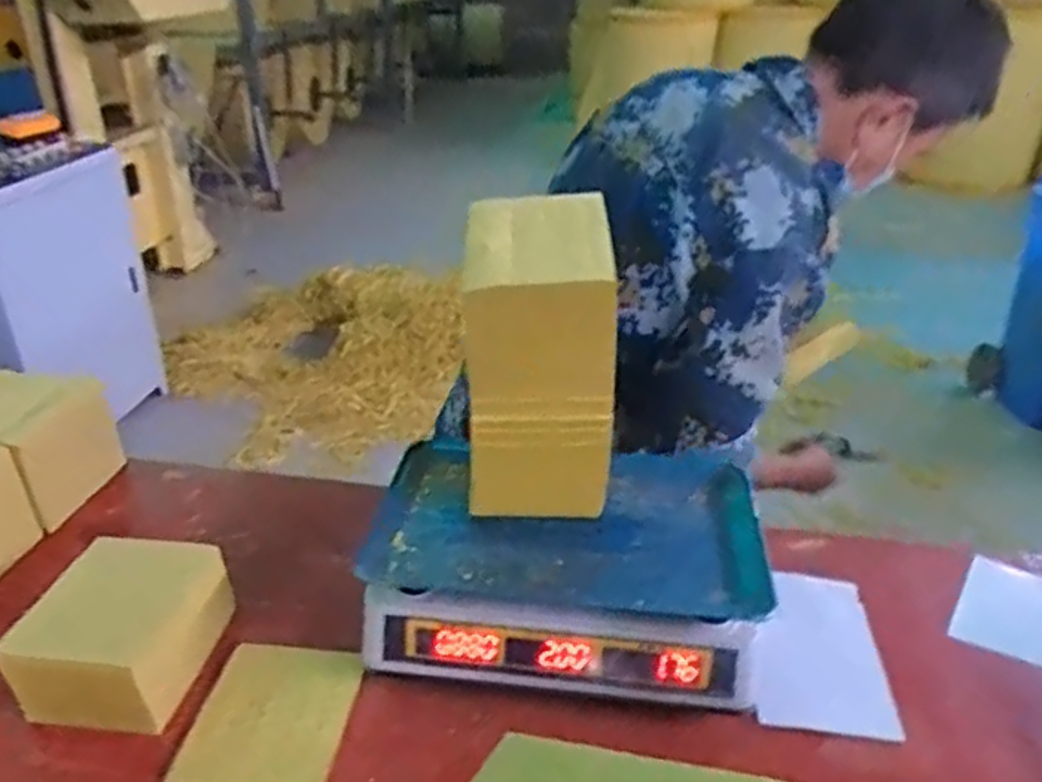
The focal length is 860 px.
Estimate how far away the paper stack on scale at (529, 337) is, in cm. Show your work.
Endpoints: (541, 194), (541, 517)
Real size ≈ 28.2 cm
Size in pixels = 517 - 194 = 323 px
Depth = focal length × real size / size in pixels = 860 × 28.2 / 323 = 75.1 cm
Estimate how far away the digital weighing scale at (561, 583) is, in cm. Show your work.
Endpoints: (356, 553), (776, 596)
Real size ≈ 39.6 cm
Size in pixels = √((776 - 356)² + (596 - 553)²) = 422 px
Depth = focal length × real size / size in pixels = 860 × 39.6 / 422 = 80.7 cm
